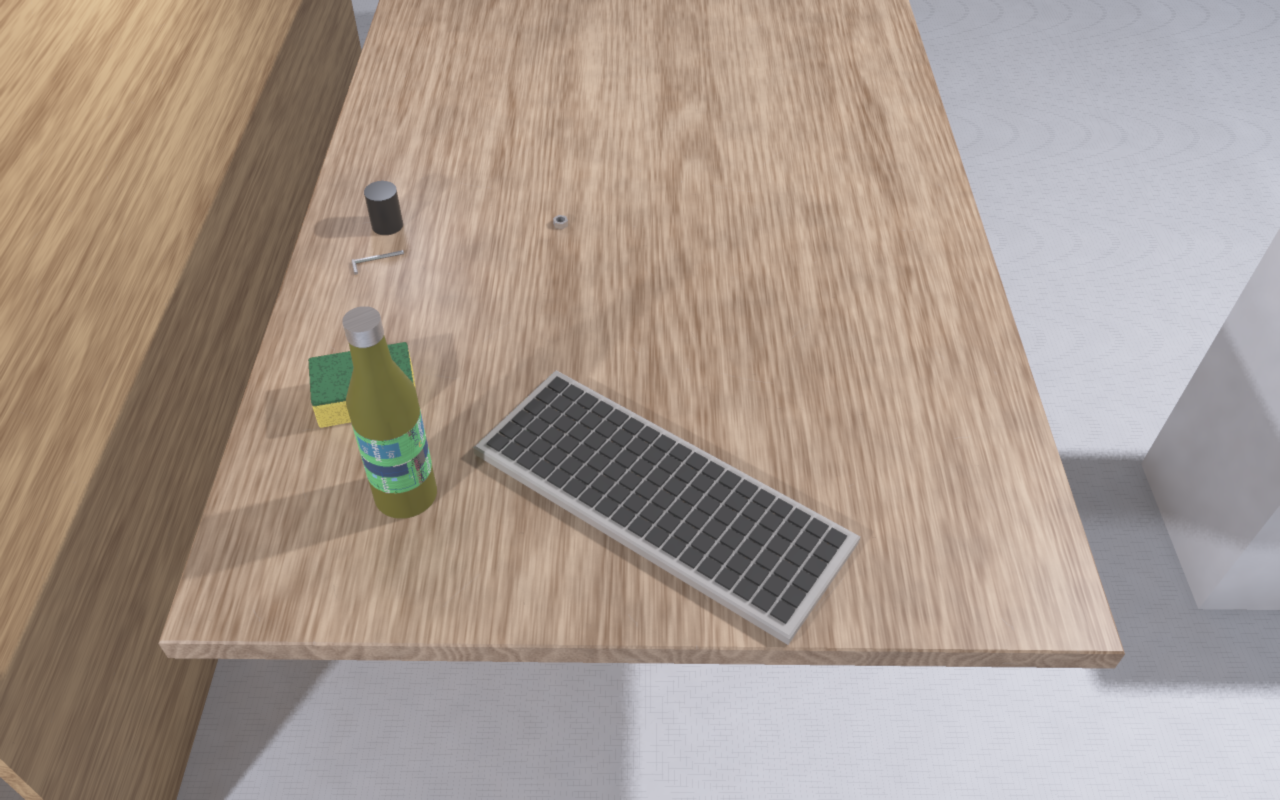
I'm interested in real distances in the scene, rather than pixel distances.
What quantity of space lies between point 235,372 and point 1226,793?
1606 millimetres

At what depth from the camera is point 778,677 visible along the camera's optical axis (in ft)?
5.310

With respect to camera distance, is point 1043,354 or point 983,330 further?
point 1043,354

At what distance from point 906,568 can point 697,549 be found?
192mm

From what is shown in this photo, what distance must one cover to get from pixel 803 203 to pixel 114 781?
43.79 inches

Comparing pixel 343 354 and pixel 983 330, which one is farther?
pixel 983 330

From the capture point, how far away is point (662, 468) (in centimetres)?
102.0

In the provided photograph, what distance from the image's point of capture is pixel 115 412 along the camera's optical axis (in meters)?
1.295

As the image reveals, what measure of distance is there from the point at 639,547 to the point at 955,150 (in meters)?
0.764

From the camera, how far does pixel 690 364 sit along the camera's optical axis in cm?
113.5

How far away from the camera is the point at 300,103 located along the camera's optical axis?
6.530 feet

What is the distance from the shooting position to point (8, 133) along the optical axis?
3.502 ft

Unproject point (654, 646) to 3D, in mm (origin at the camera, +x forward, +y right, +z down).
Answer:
(911, 12, 212)

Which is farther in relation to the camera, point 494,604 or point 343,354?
point 343,354

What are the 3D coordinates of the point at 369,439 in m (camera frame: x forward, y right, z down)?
(0.911, -0.233, 0.034)

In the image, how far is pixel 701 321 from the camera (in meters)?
1.179

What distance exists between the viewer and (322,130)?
6.993 feet
